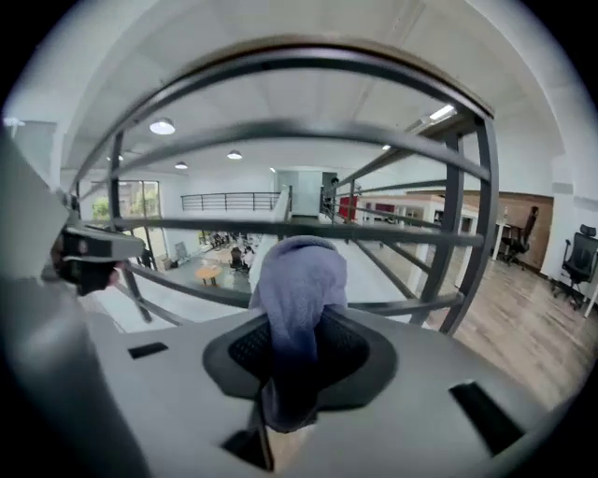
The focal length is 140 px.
Of pixel 196,162 and pixel 403,121, the more distant from the viewpoint is pixel 196,162.
Of pixel 381,161 and pixel 268,185, the more distant from the viewpoint is pixel 268,185.
Of pixel 386,176 and pixel 297,103, the more distant from the viewpoint is pixel 386,176.
As the crow flies, pixel 381,161 to pixel 209,178 is 8.2 m.
The estimated depth of pixel 209,178 from the camera is 6.5 m.
